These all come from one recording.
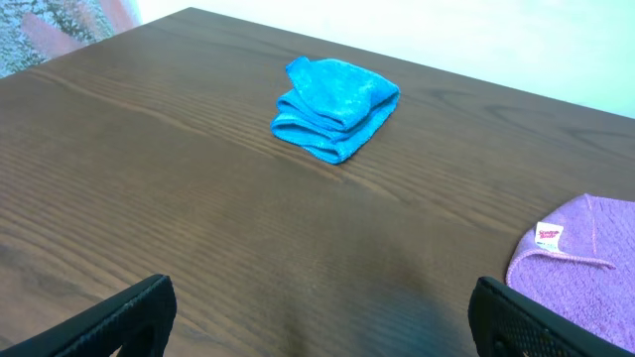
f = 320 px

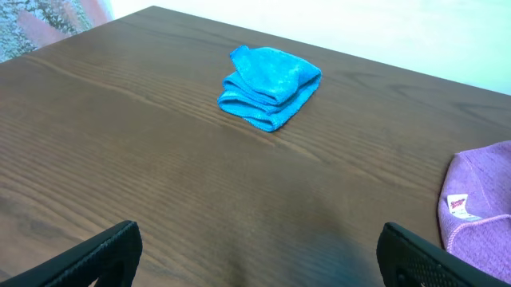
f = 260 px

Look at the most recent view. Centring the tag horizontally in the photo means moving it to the left.
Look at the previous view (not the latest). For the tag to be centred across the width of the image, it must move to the left.
